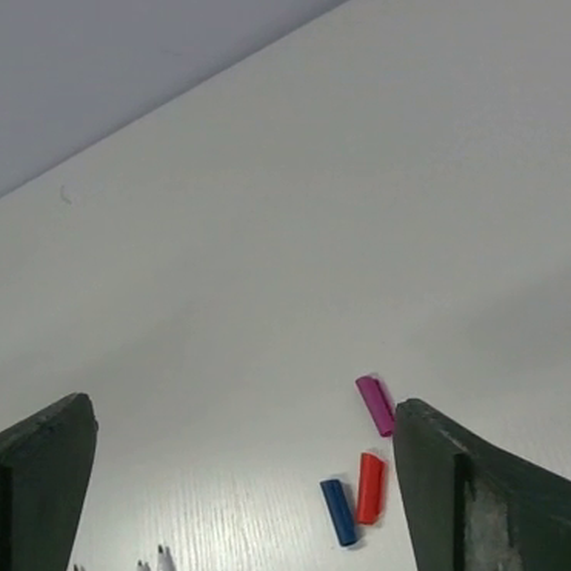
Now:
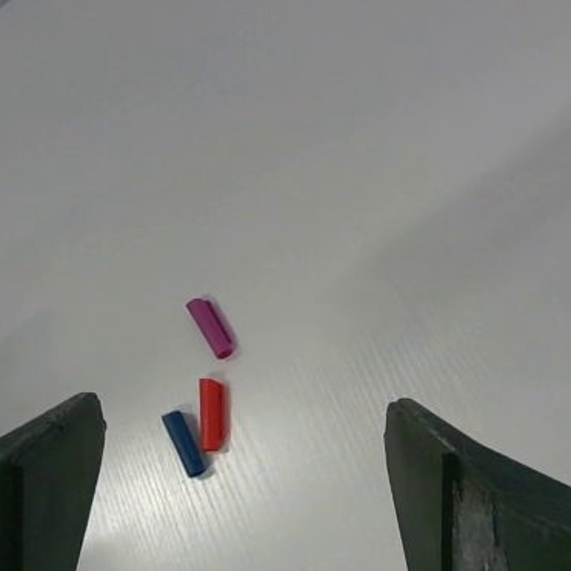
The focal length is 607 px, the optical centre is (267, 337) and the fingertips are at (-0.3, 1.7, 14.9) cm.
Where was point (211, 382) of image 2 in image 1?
[372, 458]
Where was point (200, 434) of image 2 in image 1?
[357, 506]
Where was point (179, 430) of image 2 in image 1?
[336, 498]
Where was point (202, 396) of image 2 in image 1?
[362, 470]
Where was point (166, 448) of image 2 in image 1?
[320, 514]
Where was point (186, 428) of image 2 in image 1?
[343, 498]
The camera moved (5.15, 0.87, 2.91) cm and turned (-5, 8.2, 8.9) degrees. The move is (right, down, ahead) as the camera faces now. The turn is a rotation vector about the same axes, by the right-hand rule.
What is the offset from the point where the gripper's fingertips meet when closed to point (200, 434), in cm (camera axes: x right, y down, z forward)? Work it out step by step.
Same point in image 1: (357, 506)
Lens distortion: small
Corrected for the turn = (357, 506) rotated by (5, -8.2, -8.9) degrees = (289, 440)
Shift in x = 289 - 200 = 89 px
Pixels from centre = 289 - 267 = 22 px
Depth = (focal length · move right - pixels from centre · move ahead) / shift = (607 · 5.15 - 22 · 2.91) / 89 = (3126.05 - 64.02) / 89 = 3062.03 / 89 = 34.4 cm
Right of the camera = (x - centre x) · depth / focal length = (200 - 267) · 34.4 / 607 = -3.8 cm
Down from the camera = (y - centre y) · depth / focal length = (434 - 337) · 34.4 / 607 = 5.5 cm
From the fingertips = (right, down, depth) - fingertips = (-3.8, 5.5, 34.4) - (-0.3, 1.7, 14.9) = (-3.5, 3.8, 19.5) cm
Would the fingertips close on that exact spot? no
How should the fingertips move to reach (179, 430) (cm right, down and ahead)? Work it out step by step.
Same point in image 1: (336, 498)
Lens distortion: small
Corrected for the turn = (336, 498) rotated by (5, -8.2, -8.9) degrees = (268, 436)
Shift in x = 268 - 179 = 89 px
Pixels from centre = 268 - 267 = 1 px
Depth = (focal length · move right - pixels from centre · move ahead) / shift = (607 · 5.15 - 1 · 2.91) / 89 = (3126.05 - 2.91) / 89 = 3123.14 / 89 = 35.1 cm
Right of the camera = (x - centre x) · depth / focal length = (179 - 267) · 35.1 / 607 = -5.1 cm
Down from the camera = (y - centre y) · depth / focal length = (430 - 337) · 35.1 / 607 = 5.4 cm
From the fingertips = (right, down, depth) - fingertips = (-5.1, 5.4, 35.1) - (-0.3, 1.7, 14.9) = (-4.8, 3.7, 20.2) cm
Would the fingertips close on that exact spot? no
